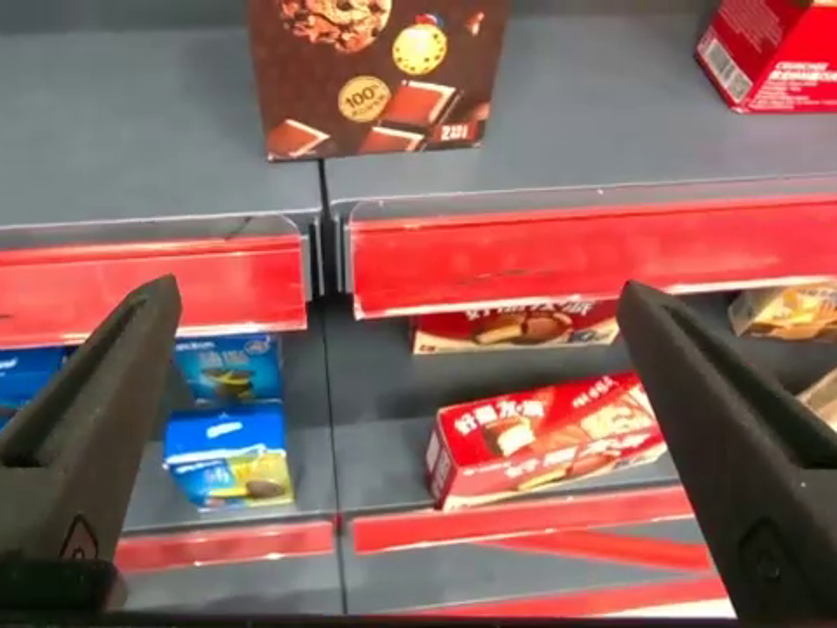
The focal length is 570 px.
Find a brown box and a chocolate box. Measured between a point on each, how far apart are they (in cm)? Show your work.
Brown box: at (796, 313), depth: about 63.8 cm
Chocolate box: at (374, 67), depth: about 20.7 cm
Gap in the image plane: about 49.4 cm
Depth gap = 63.8 - 20.7 = 43.1 cm
Total distance = sqrt(gap in the image plane^2 + depth gap^2) = sqrt(49.4^2 + 43.1^2) = 65.6 cm
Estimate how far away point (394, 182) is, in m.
0.232
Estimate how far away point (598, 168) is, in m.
0.238
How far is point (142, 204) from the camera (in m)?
0.223
